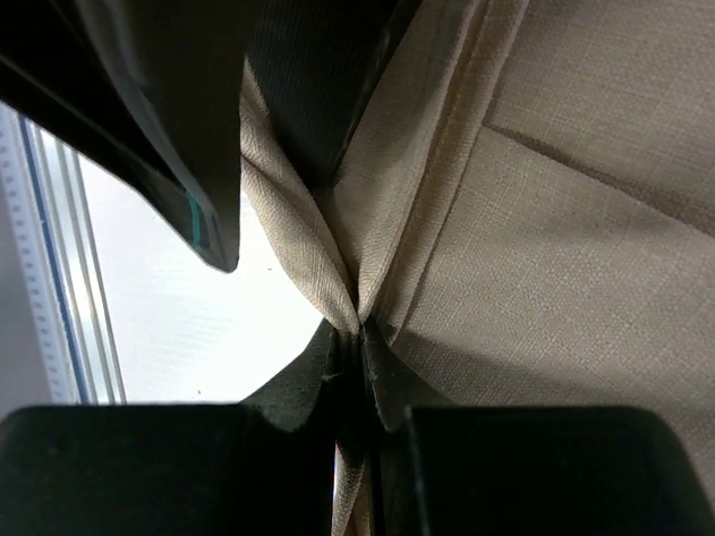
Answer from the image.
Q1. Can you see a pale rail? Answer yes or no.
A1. yes

